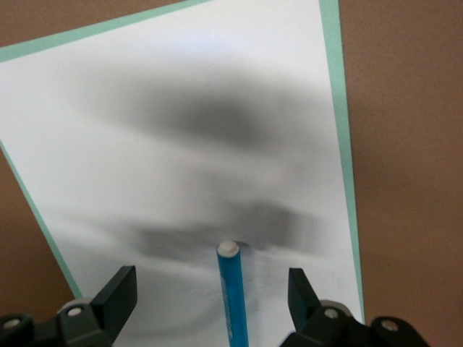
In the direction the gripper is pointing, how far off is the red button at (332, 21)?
I don't see the red button anywhere in the frame.
